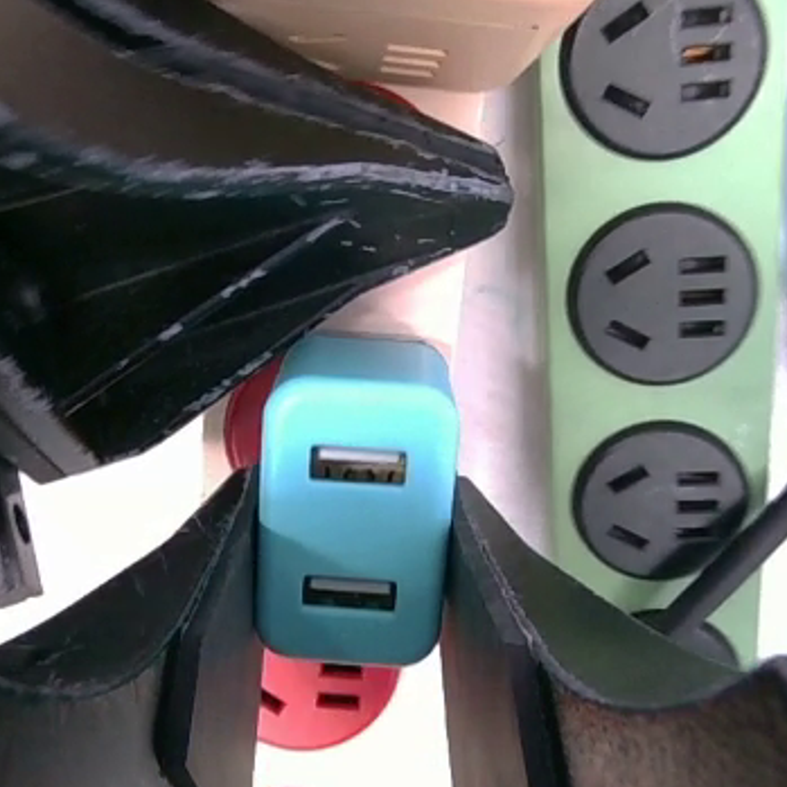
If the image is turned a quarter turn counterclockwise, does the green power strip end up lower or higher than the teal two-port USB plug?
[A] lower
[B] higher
[B] higher

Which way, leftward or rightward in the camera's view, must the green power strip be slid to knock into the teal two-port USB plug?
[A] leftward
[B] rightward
[A] leftward

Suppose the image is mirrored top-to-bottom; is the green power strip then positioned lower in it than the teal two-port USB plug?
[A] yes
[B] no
[A] yes

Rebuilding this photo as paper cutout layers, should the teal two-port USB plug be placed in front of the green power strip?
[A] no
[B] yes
[B] yes

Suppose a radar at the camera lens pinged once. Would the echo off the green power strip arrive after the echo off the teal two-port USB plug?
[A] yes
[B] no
[A] yes

